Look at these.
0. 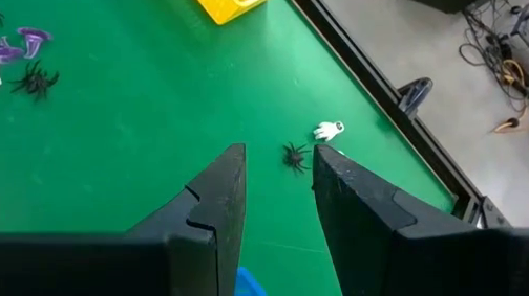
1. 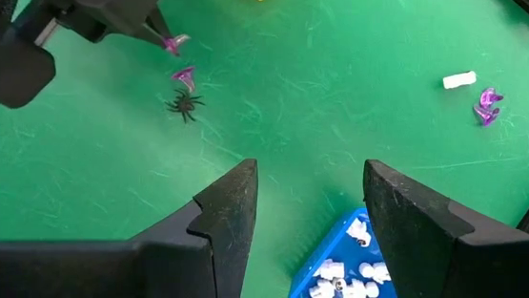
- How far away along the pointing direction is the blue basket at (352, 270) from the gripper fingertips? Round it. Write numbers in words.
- Fourteen centimetres
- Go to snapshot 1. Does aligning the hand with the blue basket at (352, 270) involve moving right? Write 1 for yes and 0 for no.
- 1
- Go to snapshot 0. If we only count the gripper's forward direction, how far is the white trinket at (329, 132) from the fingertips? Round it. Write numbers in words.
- Twenty-three centimetres
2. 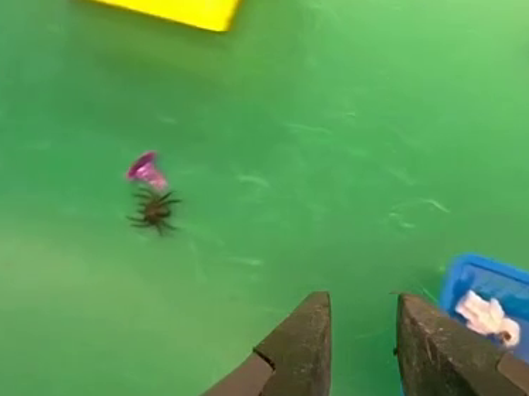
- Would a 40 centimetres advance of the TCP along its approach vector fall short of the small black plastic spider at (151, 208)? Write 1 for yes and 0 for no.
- 0
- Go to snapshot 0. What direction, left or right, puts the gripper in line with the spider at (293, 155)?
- Right
